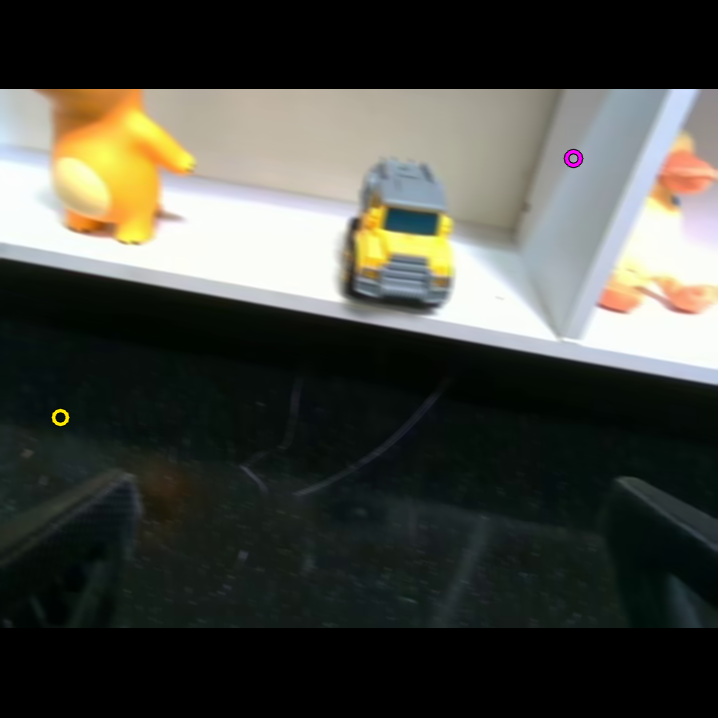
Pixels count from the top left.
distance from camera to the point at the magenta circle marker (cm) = 33.1
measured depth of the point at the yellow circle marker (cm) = 30.3
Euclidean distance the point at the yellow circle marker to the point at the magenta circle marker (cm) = 38.0
